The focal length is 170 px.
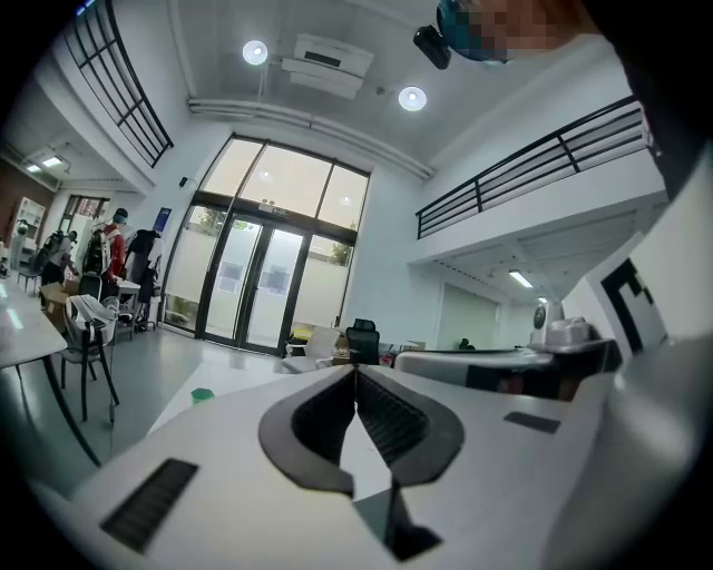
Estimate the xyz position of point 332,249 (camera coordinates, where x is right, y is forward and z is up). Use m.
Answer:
(-0.451, 3.365, 0.683)

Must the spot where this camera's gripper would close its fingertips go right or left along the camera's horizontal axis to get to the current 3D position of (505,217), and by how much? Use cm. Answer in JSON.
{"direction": "right", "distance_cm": 194.3}

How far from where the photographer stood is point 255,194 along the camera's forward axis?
2.864 meters

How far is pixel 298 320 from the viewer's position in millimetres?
3002

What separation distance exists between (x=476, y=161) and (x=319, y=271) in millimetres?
3653

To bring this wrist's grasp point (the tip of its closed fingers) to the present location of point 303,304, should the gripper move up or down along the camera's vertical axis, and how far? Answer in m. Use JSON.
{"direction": "down", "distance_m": 0.343}

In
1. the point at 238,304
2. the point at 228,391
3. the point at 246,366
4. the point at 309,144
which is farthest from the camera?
the point at 309,144

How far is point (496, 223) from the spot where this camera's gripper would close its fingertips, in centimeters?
268.1

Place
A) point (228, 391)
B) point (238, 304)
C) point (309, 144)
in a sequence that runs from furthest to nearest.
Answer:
point (309, 144) > point (238, 304) > point (228, 391)

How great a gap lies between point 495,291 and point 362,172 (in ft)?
18.267

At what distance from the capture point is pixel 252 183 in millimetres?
2849

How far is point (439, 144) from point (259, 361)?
5621mm

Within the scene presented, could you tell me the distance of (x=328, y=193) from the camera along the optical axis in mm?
3385

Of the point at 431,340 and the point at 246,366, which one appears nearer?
the point at 246,366

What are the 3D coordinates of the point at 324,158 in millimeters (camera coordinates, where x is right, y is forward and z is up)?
(-706, 3407, 2953)

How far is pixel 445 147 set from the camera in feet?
9.500

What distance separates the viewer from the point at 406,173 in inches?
144.80

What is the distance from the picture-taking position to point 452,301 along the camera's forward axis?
4008 mm

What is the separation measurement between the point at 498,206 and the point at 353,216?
270.4cm

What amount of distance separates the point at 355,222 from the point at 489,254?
281.9 cm

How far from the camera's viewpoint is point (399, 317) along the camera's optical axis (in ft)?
11.140

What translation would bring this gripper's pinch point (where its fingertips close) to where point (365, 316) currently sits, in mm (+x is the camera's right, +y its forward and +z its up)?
(206, 3046, -583)

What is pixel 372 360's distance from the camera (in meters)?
2.096

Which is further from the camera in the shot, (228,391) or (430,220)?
(430,220)

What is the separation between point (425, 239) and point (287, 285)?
281.5cm

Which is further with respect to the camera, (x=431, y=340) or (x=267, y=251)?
(x=431, y=340)

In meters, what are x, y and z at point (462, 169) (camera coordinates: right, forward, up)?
(2.118, 2.587, 2.233)
